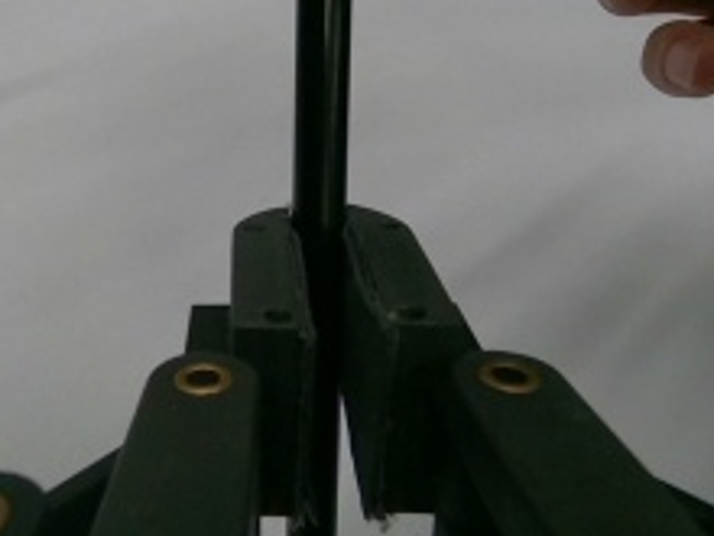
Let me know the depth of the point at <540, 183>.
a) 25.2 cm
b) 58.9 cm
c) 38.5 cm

a

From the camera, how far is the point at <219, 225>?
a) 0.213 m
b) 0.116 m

a

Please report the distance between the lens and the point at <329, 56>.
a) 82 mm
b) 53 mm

a

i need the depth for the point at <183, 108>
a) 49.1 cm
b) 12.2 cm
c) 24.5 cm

c

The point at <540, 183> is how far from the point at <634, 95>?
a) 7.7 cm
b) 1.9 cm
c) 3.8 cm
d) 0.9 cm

a

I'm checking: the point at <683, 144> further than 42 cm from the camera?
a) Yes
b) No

b

